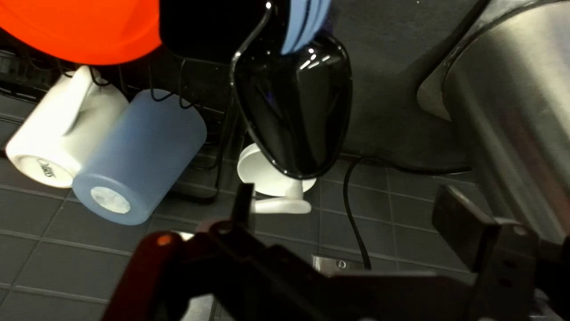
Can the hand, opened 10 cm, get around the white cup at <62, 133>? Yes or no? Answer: Yes.
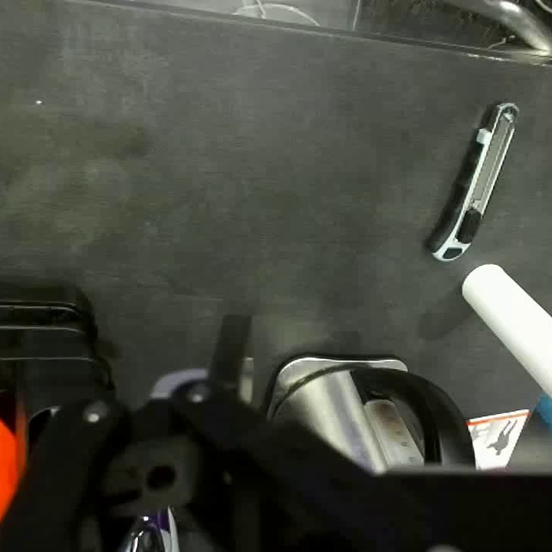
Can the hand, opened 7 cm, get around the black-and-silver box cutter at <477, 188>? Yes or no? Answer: Yes.
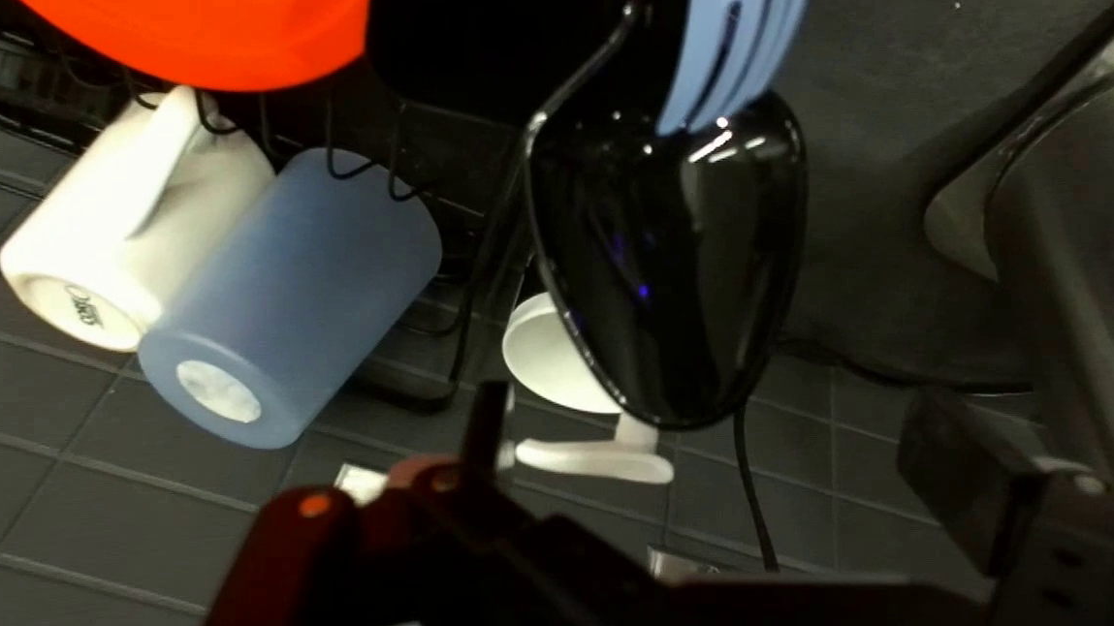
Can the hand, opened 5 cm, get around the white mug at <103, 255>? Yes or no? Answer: No.
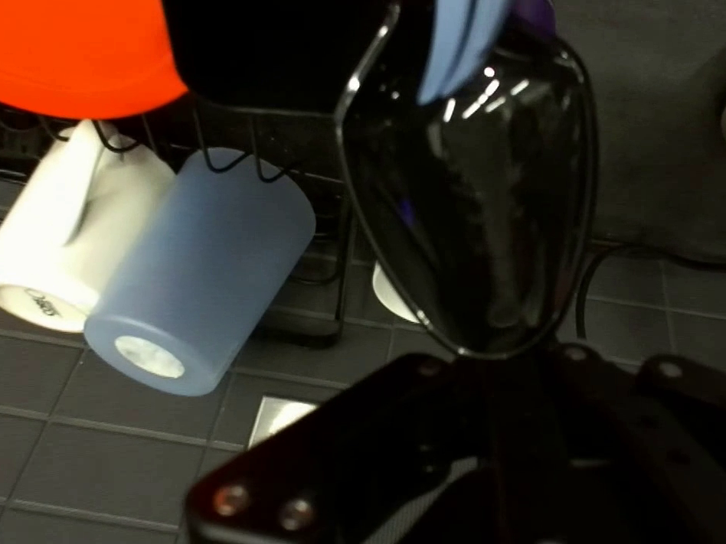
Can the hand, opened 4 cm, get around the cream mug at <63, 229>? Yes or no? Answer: No.
